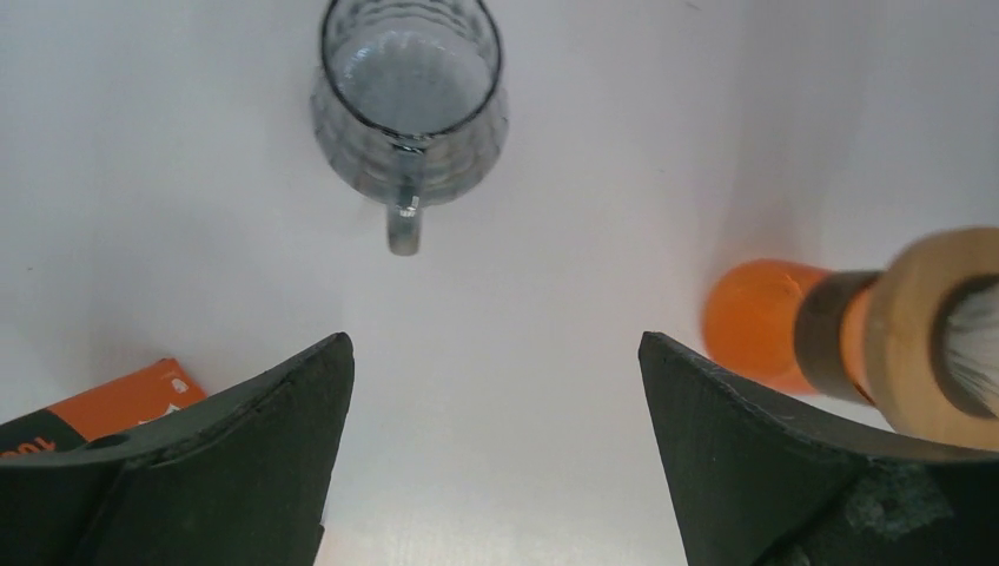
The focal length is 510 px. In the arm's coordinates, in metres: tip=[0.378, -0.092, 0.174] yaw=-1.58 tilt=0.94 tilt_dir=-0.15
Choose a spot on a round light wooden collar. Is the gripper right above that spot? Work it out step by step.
Round light wooden collar: pixel (952, 258)
Going straight down, the gripper lands at: (448, 325)
Gap right in the picture ≈ 0.196 m
Gap up in the picture ≈ 0.031 m
Picture right, in the arm's axes = (cos(yaw), sin(yaw)) = (cos(-1.58), sin(-1.58)) = (-0.009, -1.000)
Picture up, in the arm's axes = (-sin(yaw), cos(yaw)) = (1.000, -0.009)
Move = gap right · picture right + gap up · picture up = 0.196 · (-0.009, -1.000) + 0.031 · (1.000, -0.009) = (0.029, -0.196) m
Goal = tip + move = (0.378, -0.092) + (0.029, -0.196) = (0.407, -0.288) m
Length of the move = √(0.029² + (-0.196)²) = 0.198 m
Lined up (within 0.02 m)? 0.198 ≥ 0.02, so no
